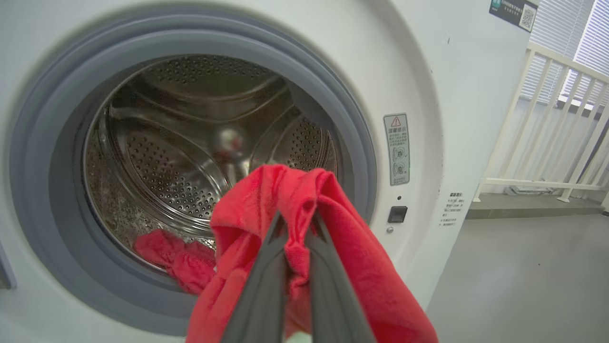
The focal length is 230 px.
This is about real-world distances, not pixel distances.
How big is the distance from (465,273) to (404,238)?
3.208 feet

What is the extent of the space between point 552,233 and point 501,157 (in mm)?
595

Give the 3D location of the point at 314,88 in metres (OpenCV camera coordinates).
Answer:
(0.009, -0.083, 0.202)

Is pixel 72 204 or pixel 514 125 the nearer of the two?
pixel 72 204

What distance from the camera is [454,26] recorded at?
194mm

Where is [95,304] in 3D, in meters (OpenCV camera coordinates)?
(-0.224, 0.129, 0.237)

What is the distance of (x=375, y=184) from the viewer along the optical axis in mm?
255

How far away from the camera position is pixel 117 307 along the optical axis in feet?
0.800

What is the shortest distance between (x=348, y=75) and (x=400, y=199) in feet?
0.496

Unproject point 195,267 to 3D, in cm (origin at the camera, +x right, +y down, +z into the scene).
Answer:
(-15.1, 11.7, 31.6)

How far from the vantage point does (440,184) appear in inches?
10.23

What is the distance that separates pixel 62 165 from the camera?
199mm

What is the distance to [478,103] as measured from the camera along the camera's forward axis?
0.741 ft

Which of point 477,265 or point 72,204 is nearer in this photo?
point 72,204

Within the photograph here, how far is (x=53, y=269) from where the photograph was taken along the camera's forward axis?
0.210 metres

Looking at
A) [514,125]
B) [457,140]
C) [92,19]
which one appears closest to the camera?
[92,19]

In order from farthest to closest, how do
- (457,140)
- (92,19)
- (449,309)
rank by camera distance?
(449,309) → (457,140) → (92,19)

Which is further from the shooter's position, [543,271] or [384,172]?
[543,271]

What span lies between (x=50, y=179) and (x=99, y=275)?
0.117 metres

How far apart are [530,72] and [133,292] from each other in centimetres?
190.9

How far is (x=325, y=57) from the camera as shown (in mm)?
196

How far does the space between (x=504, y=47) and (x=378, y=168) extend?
16.3cm

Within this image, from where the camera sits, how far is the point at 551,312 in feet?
2.778
